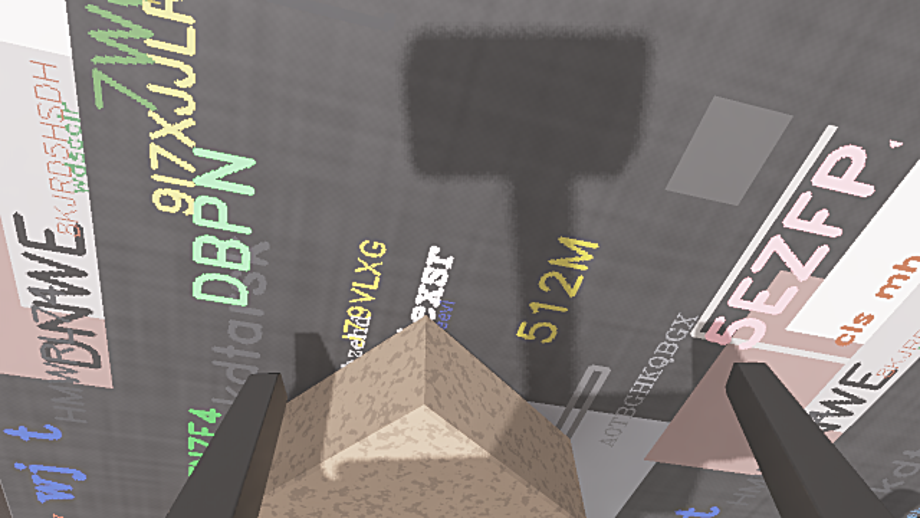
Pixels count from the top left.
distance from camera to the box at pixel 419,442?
approximately 140 millimetres
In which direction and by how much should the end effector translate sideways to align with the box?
20 millimetres to the left
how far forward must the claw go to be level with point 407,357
approximately 13 millimetres
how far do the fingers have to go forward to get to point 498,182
approximately 25 millimetres
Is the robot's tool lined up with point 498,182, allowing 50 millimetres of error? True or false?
true
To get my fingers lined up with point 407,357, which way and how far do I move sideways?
23 millimetres to the left
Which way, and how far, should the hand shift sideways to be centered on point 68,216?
97 millimetres to the left
